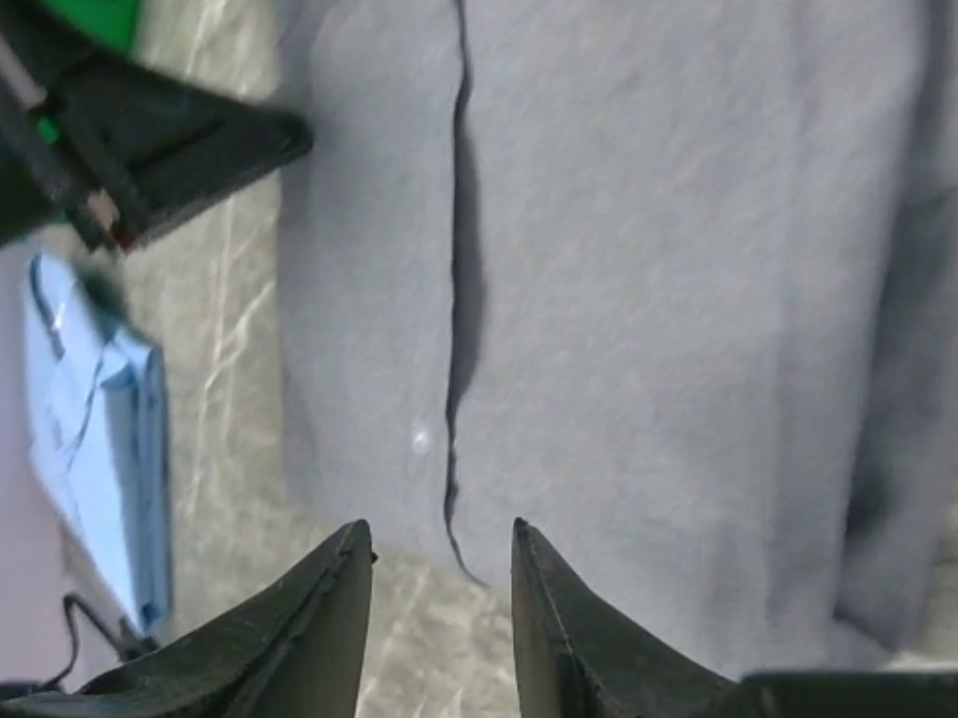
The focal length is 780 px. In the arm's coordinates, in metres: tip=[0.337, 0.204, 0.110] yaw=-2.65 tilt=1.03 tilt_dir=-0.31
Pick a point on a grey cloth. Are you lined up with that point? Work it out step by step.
Grey cloth: pixel (636, 242)
Spot straight below the gripper: (715, 465)
Error right in the image ~ -0.028 m
Error up in the image ~ 0.059 m
Image right, in the arm's axes = (cos(yaw), sin(yaw)) = (cos(-2.65), sin(-2.65)) = (-0.882, -0.472)
Image up, in the arm's axes = (-sin(yaw), cos(yaw)) = (0.472, -0.882)
Move = error right * image right + error up * image up = -0.028 * (-0.882, -0.472) + 0.059 * (0.472, -0.882) = (0.053, -0.039) m
Target = tip + move = (0.337, 0.204) + (0.053, -0.039) = (0.390, 0.165) m
Length of the move = sqrt(0.053**2 + (-0.039)**2) = 0.066 m
Lined up (within 0.02 m)? 0.066 >= 0.02, so no
